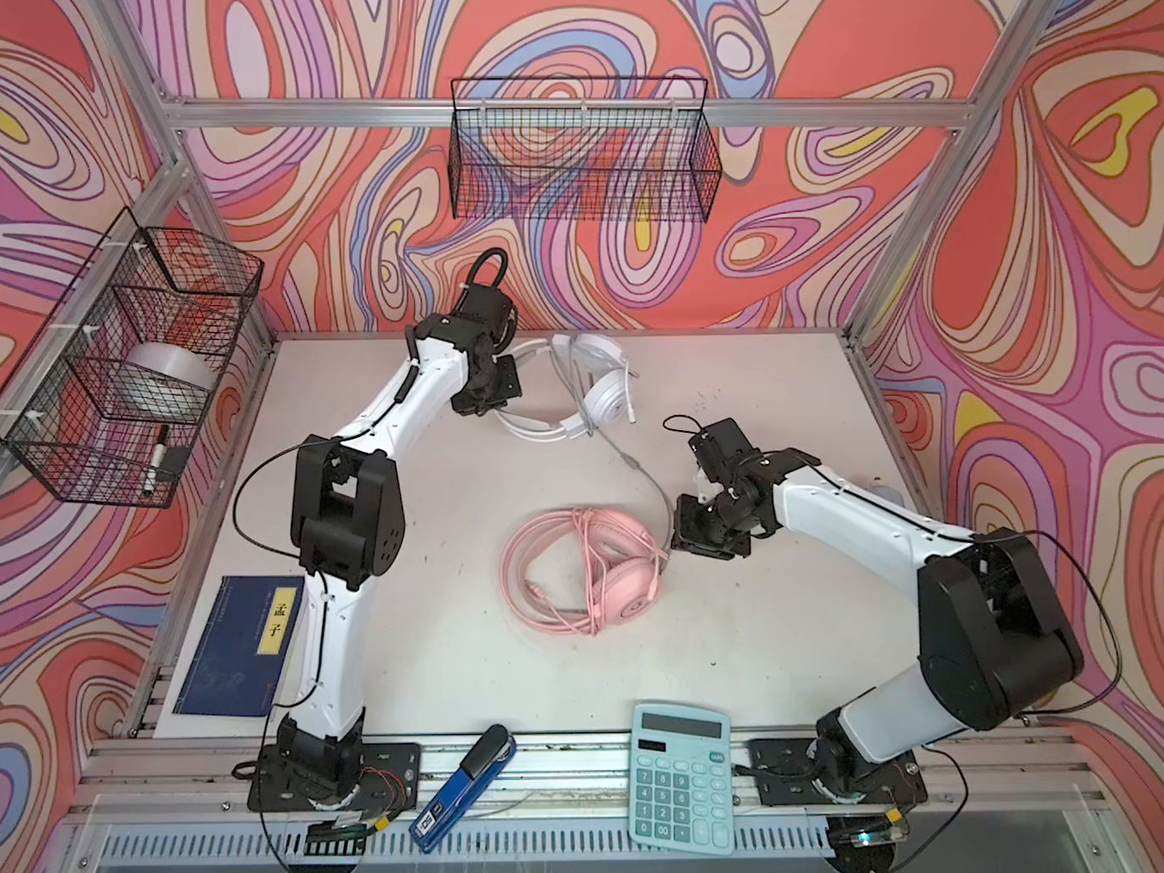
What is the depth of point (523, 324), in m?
1.278
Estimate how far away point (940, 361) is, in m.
1.031
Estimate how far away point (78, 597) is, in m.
0.758
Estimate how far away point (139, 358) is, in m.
0.750
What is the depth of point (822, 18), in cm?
85.9
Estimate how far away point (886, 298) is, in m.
1.197
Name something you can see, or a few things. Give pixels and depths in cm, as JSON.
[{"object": "pink cat-ear headphones", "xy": [624, 564], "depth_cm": 82.8}, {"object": "blue black stapler", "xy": [498, 746], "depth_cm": 72.2}, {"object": "grey tape roll", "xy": [175, 383], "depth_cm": 71.3}, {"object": "dark blue booklet", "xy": [237, 655], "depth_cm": 83.0}, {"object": "teal calculator", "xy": [681, 757], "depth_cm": 74.2}]
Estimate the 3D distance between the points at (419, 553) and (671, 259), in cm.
70.0
